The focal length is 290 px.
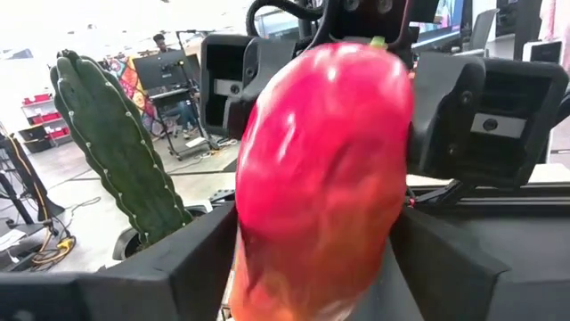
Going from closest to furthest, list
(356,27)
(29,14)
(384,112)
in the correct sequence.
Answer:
1. (384,112)
2. (356,27)
3. (29,14)

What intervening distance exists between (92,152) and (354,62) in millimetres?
293

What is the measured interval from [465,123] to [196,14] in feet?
18.03

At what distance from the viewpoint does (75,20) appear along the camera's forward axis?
4.28 metres

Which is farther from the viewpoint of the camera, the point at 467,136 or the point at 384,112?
the point at 467,136

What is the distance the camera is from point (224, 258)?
9.0cm

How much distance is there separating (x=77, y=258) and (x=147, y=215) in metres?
2.61

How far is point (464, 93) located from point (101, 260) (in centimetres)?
267.0

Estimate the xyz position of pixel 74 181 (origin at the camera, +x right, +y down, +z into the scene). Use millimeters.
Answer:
(-3056, 262, 4093)

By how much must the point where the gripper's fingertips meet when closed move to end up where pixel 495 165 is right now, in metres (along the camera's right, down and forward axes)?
(0.097, -0.018, 0.038)

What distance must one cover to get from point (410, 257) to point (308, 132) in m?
0.05

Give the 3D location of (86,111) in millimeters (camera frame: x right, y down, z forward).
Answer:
(-190, -49, 271)

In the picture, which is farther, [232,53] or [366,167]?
[232,53]

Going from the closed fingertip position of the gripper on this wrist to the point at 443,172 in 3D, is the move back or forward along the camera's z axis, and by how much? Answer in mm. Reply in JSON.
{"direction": "forward", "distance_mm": 33}

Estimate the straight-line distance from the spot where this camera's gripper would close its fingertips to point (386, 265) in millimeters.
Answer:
351

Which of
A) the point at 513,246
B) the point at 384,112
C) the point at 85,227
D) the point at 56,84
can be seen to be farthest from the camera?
the point at 85,227

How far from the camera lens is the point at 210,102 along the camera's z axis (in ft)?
0.61

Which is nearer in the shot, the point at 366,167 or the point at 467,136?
the point at 366,167

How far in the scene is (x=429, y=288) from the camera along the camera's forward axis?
8.0cm

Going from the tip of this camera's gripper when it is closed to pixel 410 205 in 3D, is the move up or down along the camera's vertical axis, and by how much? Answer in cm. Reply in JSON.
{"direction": "down", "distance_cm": 5.4}

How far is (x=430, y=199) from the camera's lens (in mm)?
492

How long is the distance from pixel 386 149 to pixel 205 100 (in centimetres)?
13.6

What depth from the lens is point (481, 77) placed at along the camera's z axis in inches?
4.95

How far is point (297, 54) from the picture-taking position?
15.8 centimetres

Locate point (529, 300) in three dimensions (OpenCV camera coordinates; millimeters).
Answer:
(43, 25, 51)

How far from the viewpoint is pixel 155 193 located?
32.4 cm

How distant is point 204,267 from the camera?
0.07 meters
